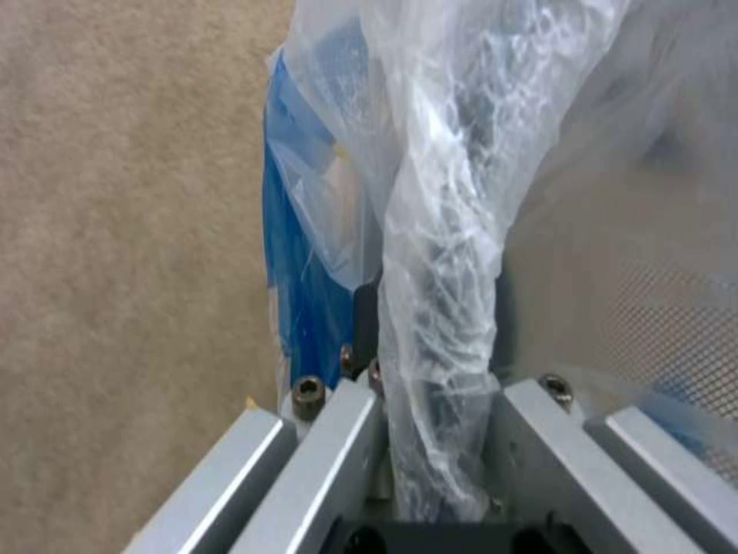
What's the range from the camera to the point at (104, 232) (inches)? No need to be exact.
Around 15 in.
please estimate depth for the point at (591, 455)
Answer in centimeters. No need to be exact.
Around 7 cm.
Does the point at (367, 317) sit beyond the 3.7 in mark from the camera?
Yes.
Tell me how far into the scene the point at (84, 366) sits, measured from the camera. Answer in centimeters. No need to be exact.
Around 35 cm.
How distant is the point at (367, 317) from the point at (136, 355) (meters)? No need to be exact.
Around 0.33 m.
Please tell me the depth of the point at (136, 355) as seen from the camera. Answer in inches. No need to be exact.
Around 14 in.
